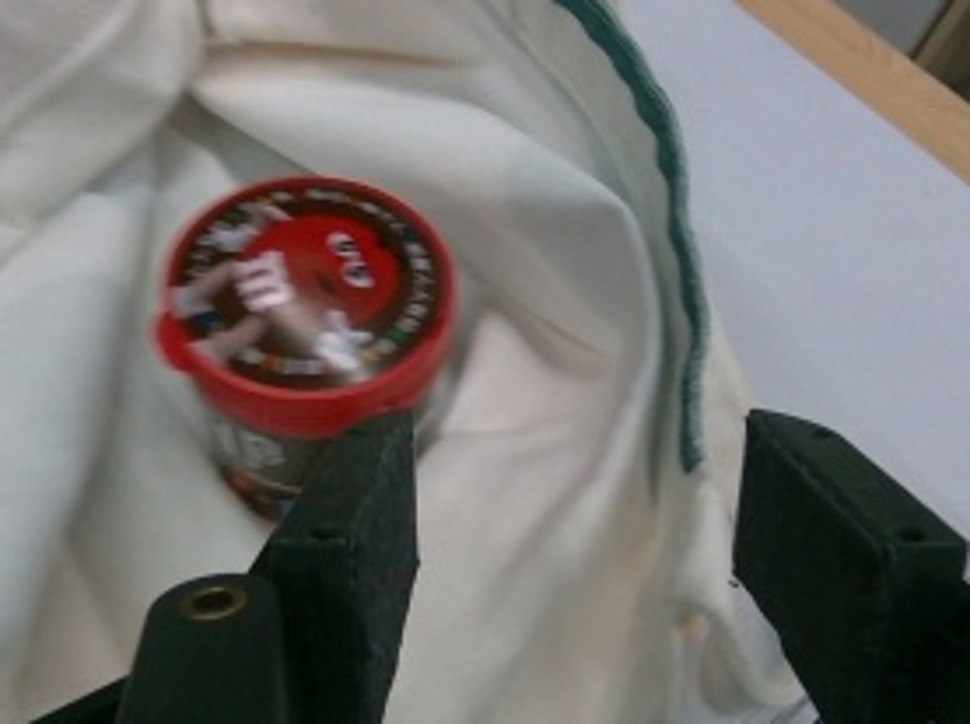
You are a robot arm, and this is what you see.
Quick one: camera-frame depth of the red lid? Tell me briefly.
Depth: 0.160 metres.
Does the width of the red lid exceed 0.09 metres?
nope
